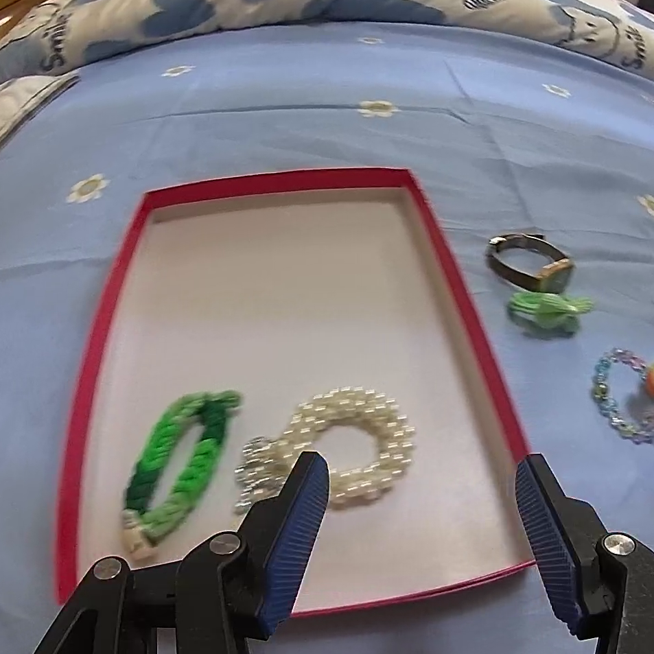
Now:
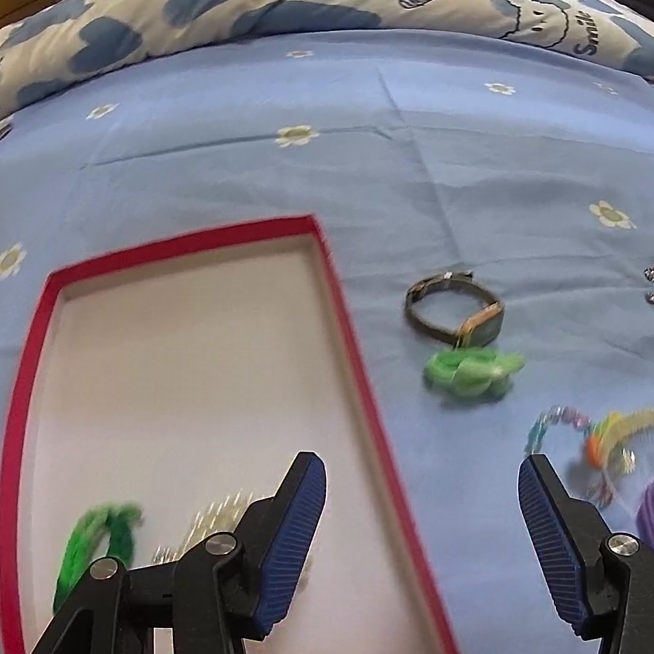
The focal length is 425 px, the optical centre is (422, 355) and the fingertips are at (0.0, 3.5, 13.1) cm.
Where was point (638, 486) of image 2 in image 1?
out of view
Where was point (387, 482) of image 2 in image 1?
[485, 385]
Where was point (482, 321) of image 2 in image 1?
[556, 270]
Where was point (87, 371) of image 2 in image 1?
[181, 280]
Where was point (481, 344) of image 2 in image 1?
[554, 292]
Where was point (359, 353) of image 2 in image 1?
[458, 278]
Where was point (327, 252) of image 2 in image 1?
[421, 200]
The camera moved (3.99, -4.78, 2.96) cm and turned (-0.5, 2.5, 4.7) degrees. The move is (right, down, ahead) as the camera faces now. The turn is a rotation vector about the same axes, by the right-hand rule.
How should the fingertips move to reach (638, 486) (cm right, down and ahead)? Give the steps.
In image 1: out of view, so can't triangulate
Estimated depth ≈ 21.5 cm
Right of the camera ≈ 12.6 cm
Down from the camera ≈ 7.6 cm
From the fingertips = (right, down, depth) - fingertips = (12.6, 7.6, 21.5) - (0.0, 3.5, 13.1) = (12.6, 4.1, 8.4) cm
Is that point where the fingertips would close? no
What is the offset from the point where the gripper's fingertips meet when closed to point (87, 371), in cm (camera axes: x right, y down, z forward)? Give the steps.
In image 1: (181, 280)
Lens distortion: too large to triangulate
Estimated depth ≈ 20.5 cm
Right of the camera ≈ -21.0 cm
Down from the camera ≈ 1.0 cm
From the fingertips = (right, down, depth) - fingertips = (-21.0, 1.0, 20.5) - (0.0, 3.5, 13.1) = (-21.0, -2.5, 7.4) cm
Is that point where the fingertips would close? no
